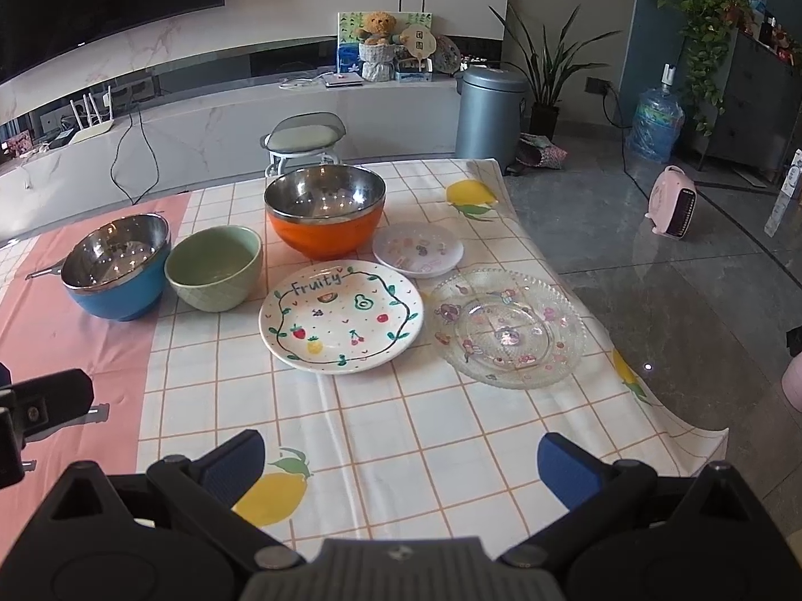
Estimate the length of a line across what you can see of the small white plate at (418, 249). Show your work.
Actual size ≈ 9.9 cm
Opposite edges: (371, 250), (463, 250)
Apparent size = 463 − 371 = 92 px
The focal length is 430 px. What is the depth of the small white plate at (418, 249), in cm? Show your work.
Depth = focal length × actual size / apparent size = 430 × 9.9 / 92 = 46.3 cm
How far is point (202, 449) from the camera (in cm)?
28.5
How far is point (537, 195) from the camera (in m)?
1.431
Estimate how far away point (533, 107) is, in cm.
162.3
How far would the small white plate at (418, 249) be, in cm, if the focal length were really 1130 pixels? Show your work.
Depth = focal length × actual size / apparent size = 1130 × 9.9 / 92 = 121.6 cm
